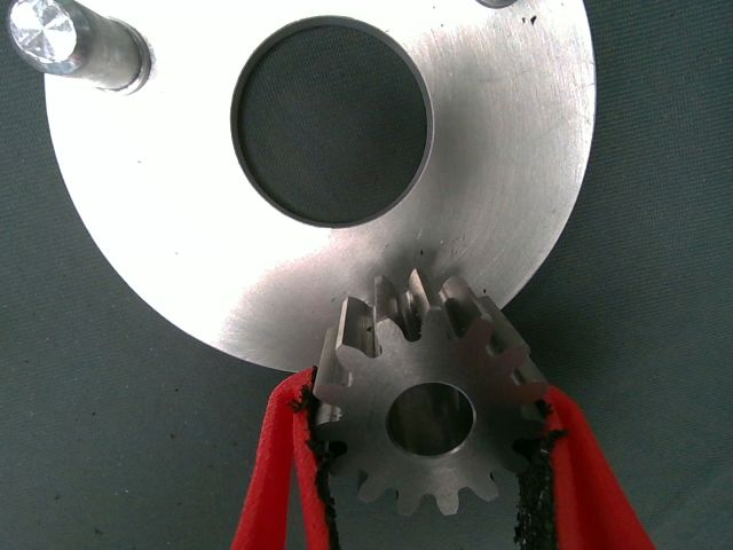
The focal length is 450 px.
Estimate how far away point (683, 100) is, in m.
0.12
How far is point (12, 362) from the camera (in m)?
0.13
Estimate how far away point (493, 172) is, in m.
0.12
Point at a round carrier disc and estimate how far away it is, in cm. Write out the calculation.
Position in the image: (253, 277)
Endpoints: (68, 185), (580, 185)
Size in the image = 580 - 68 = 512 px
True size ~ 13.2 cm
Distance = focal length * true size / size in the image = 450 * 13.2 / 512 = 11.6 cm
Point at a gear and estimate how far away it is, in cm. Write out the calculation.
Position in the image: (420, 430)
Endpoints: (410, 514), (449, 280)
Size in the image = sqrt((449 - 410)**2 + (514 - 280)**2) = 237 px
True size ~ 4.7 cm
Distance = focal length * true size / size in the image = 450 * 4.7 / 237 = 8.9 cm
